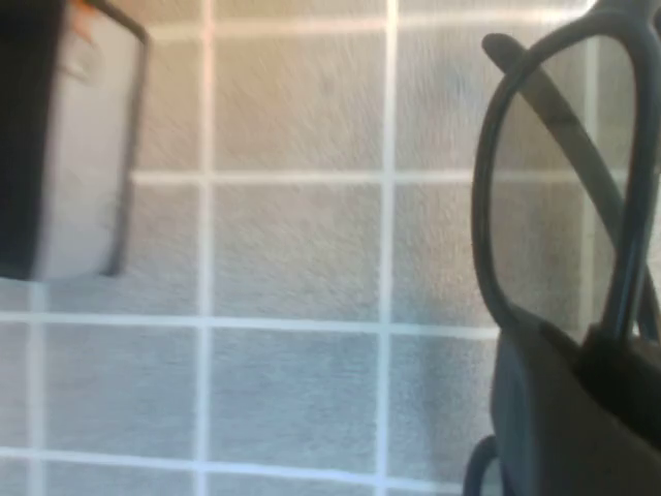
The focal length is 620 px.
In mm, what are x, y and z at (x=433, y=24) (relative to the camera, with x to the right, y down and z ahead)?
(27, -60, 161)

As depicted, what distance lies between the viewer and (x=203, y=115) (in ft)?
0.562

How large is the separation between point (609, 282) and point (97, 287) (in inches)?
5.34

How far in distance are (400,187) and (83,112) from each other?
80mm

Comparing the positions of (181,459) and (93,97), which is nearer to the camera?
(93,97)

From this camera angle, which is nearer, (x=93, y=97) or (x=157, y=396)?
(x=93, y=97)

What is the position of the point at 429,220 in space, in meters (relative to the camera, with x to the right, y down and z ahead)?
(0.026, -0.011, 0.162)

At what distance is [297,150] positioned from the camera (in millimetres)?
167

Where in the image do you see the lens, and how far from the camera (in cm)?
(547, 176), 15.7 cm

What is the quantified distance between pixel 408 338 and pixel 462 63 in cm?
7.2

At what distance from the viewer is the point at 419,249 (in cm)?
16.2

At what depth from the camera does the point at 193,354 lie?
17.3 cm

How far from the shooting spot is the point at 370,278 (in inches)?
6.48

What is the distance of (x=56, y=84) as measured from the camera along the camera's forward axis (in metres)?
0.139

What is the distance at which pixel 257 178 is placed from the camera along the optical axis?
169 millimetres

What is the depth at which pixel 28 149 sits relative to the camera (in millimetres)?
139

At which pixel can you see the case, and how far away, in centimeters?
(62, 145), 14.4 centimeters

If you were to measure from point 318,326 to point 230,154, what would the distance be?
0.171ft
